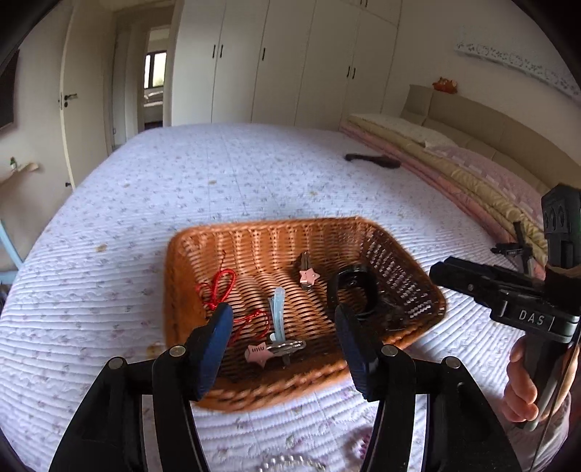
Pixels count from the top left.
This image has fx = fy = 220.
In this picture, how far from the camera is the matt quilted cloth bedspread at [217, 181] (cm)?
That's 48.1 centimetres.
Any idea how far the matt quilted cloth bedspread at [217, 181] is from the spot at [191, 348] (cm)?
Just about 46.4 centimetres.
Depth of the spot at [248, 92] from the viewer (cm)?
Close to 156.8 centimetres.
